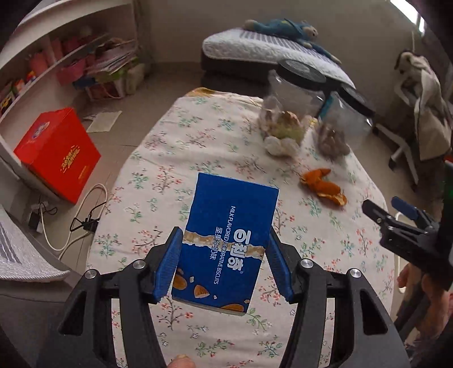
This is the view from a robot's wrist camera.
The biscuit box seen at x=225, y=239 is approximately 2.1in in width.
